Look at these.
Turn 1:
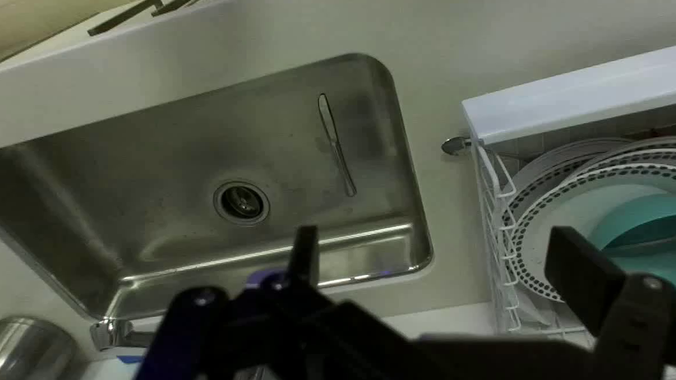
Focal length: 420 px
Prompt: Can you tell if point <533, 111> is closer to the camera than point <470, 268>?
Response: yep

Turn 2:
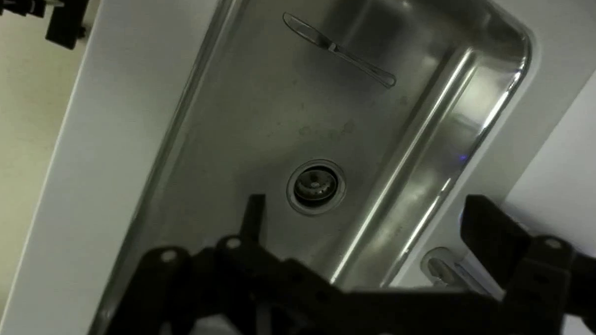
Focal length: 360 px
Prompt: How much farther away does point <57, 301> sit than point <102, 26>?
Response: 108 mm

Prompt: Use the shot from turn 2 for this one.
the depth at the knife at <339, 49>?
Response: 635 mm

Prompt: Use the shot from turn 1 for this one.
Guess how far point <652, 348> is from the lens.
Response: 82 mm

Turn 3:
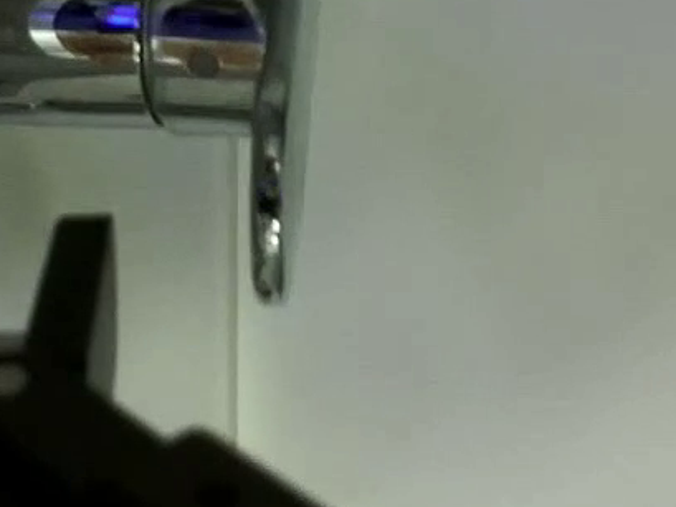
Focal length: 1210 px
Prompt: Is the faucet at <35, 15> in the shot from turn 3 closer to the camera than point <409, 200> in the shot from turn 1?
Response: yep

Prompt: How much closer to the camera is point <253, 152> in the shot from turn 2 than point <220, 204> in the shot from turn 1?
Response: 272 mm

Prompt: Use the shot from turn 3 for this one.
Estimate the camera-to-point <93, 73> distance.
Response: 265 mm

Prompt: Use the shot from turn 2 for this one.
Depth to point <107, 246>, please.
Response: 448 mm

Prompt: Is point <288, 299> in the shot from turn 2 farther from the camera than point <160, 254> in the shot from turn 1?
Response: nope

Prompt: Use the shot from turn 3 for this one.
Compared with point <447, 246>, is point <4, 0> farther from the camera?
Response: nope

